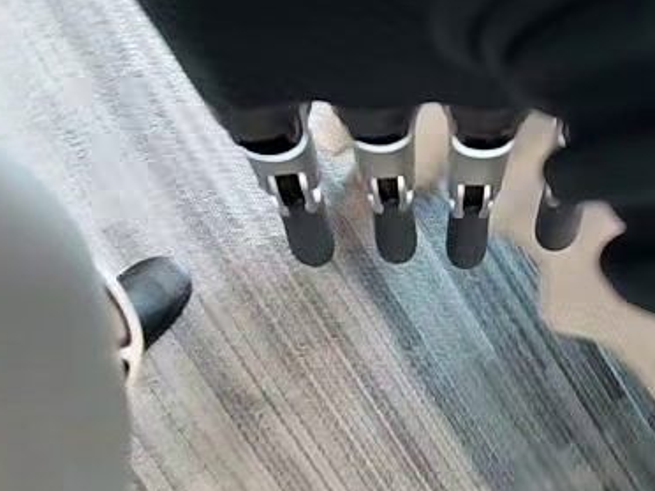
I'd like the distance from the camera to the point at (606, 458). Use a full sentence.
The range from the camera to the point at (606, 458) is 56.7 centimetres.

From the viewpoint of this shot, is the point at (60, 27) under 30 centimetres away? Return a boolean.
False

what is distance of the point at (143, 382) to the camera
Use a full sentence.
The z-distance from the camera to the point at (143, 382) is 53.5 centimetres.

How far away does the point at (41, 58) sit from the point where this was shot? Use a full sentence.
In camera coordinates, the point at (41, 58) has a depth of 55.8 centimetres.

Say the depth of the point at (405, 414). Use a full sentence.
From the lens, the point at (405, 414) is about 55.3 centimetres away.

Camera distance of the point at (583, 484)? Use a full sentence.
In this image, the depth of the point at (583, 484) is roughly 56.1 centimetres.

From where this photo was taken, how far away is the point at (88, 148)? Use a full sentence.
Seen from the camera, the point at (88, 148) lies at a depth of 55.3 centimetres.

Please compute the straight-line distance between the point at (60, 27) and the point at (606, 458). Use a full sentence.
The Euclidean distance from the point at (60, 27) to the point at (606, 458) measures 72.5 centimetres.

